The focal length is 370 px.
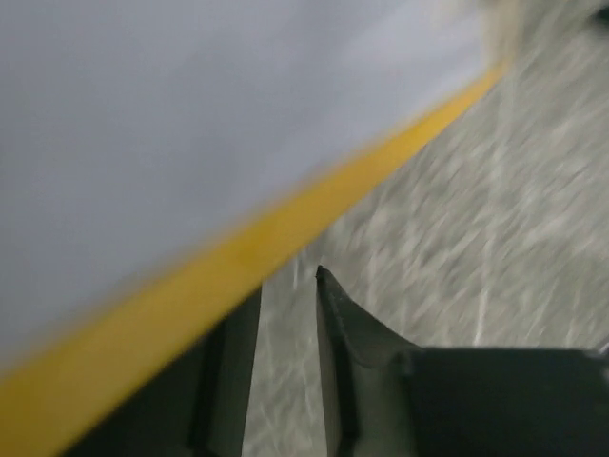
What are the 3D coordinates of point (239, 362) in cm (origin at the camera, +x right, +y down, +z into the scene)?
(-1.6, 3.3, 9.4)

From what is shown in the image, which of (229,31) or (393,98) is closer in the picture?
(229,31)

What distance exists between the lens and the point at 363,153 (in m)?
0.22

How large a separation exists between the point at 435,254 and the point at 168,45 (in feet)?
0.68

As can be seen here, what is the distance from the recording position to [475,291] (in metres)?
0.29

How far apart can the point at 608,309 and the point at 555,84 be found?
0.827 feet

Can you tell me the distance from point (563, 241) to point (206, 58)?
322 millimetres

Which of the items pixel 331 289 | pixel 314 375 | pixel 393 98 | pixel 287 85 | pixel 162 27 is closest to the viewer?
pixel 331 289

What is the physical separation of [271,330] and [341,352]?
16.1 cm

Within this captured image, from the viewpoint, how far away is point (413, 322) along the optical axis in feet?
0.89

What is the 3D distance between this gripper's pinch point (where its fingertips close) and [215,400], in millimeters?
82

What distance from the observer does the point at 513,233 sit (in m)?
0.29

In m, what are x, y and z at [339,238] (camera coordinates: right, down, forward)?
(0.022, 0.005, 0.229)

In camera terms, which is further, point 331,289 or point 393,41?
point 393,41

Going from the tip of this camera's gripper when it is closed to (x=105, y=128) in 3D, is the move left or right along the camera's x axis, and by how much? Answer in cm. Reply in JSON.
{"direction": "left", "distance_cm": 8.2}

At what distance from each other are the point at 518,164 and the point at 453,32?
0.11 meters

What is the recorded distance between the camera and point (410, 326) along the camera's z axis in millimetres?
271

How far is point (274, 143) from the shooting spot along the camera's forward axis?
197 millimetres

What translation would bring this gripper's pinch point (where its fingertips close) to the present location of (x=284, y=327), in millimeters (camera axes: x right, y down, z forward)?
(-6, 42, 79)

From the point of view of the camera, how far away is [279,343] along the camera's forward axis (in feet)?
0.76

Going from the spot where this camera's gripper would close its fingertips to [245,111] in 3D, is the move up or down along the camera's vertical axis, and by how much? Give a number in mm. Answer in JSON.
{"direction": "up", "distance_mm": 78}

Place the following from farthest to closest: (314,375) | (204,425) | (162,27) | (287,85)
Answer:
(314,375) → (287,85) → (162,27) → (204,425)

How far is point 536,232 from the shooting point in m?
0.30

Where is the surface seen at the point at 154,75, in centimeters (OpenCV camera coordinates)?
(-6.7, -7.0, 16.7)

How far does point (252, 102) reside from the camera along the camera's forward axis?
18.8 centimetres

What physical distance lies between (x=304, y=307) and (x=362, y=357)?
167 millimetres

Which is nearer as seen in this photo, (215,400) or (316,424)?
(215,400)
